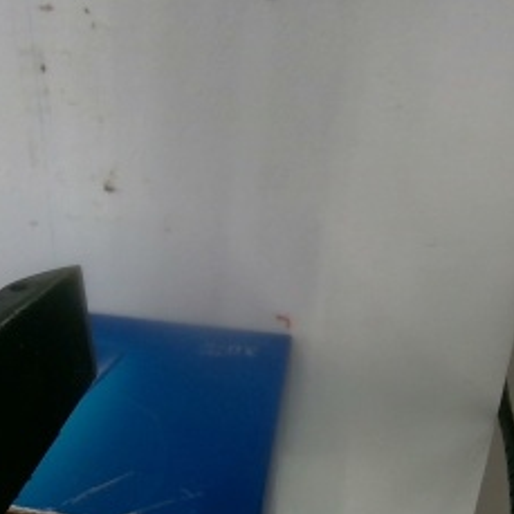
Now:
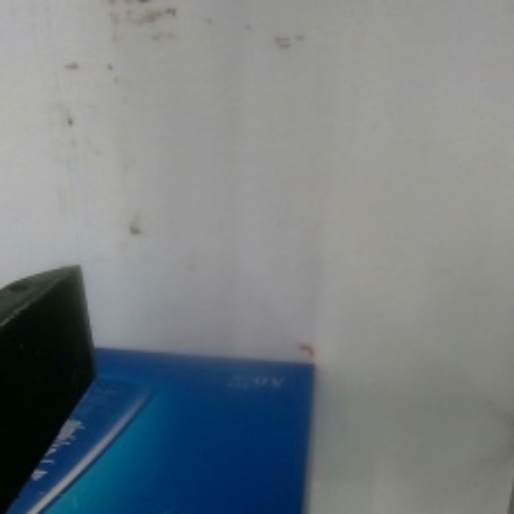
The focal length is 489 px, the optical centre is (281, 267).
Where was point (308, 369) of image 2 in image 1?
[284, 340]
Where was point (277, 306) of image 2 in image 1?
[255, 274]
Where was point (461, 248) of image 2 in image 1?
[446, 221]
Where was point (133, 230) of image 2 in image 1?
[108, 187]
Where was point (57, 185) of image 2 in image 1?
[28, 136]
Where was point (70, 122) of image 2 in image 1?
[43, 68]
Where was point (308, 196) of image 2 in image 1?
[292, 159]
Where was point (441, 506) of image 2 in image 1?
[412, 484]
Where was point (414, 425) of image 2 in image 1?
[389, 401]
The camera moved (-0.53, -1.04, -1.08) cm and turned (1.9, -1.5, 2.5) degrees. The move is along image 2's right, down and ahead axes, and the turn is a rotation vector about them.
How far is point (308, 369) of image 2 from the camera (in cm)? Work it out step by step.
Same point in image 1: (284, 340)
Lens distortion: small
Without the rotation = (284, 340) rotated by (-1.9, 1.5, -2.5) degrees = (300, 356)
Disparity in y = 356 - 369 = -13 px
Pixels from centre = 356 - 267 = 89 px
Depth = (focal length · move down - pixels from centre · move ahead) / disparity = (489 · (-1.04) - 89 · (-1.08)) / (-13) = (-508.56 - (-96.12)) / (-13) = -412.44 / (-13) = 31.7 cm
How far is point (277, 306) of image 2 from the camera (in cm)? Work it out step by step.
Same point in image 1: (255, 274)
Lens distortion: small
Without the rotation = (255, 274) rotated by (-1.9, 1.5, -2.5) degrees = (268, 291)
Disparity in y = 291 - 306 = -15 px
Pixels from centre = 291 - 267 = 24 px
Depth = (focal length · move down - pixels from centre · move ahead) / disparity = (489 · (-1.04) - 24 · (-1.08)) / (-15) = (-508.56 - (-25.92)) / (-15) = -482.64 / (-15) = 32.2 cm
